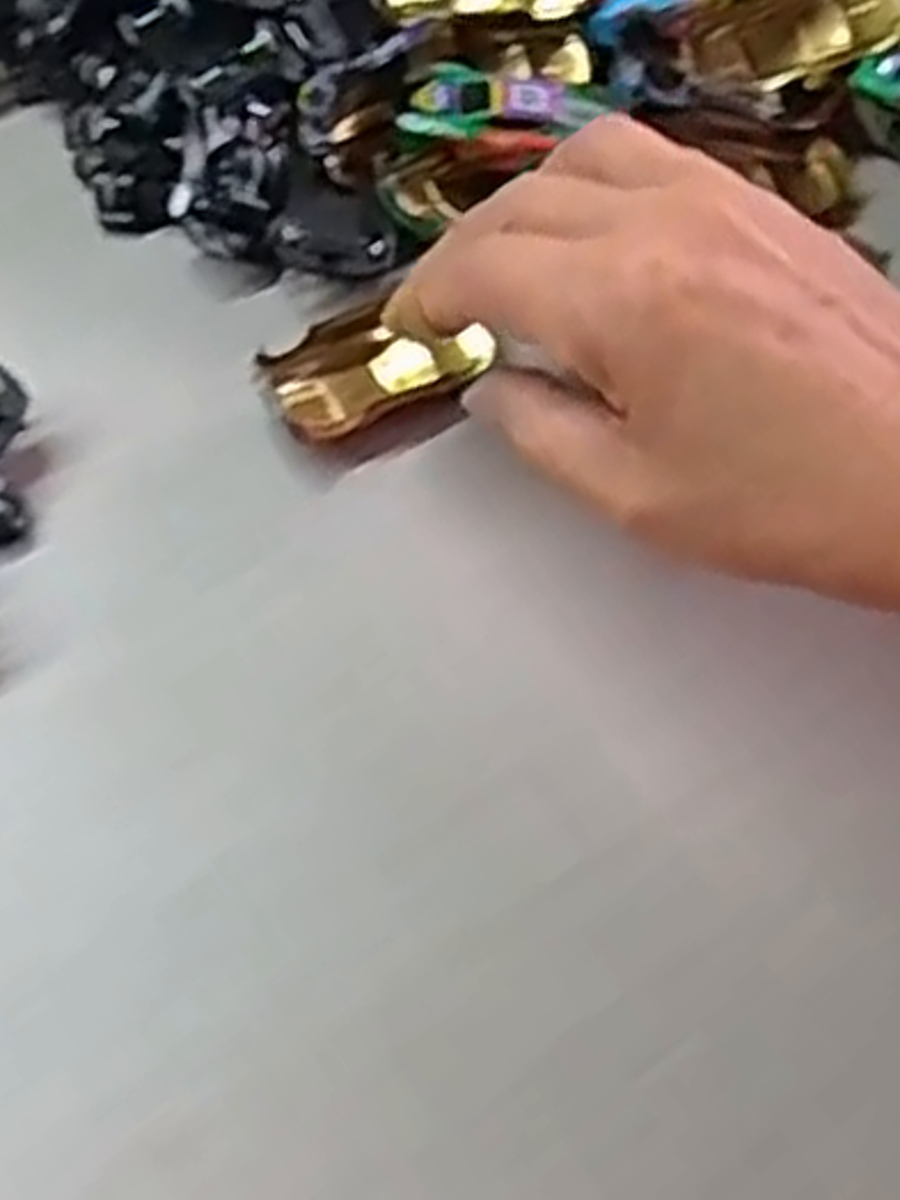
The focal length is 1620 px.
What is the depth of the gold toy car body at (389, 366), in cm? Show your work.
Endpoints: (275, 416), (480, 329)
True size ≈ 5.7 cm
Apparent size = √((480 − 275)² + (416 − 329)²) = 223 px
Depth = focal length × true size ÷ apparent size = 1620 × 5.7 ÷ 223 = 41.4 cm
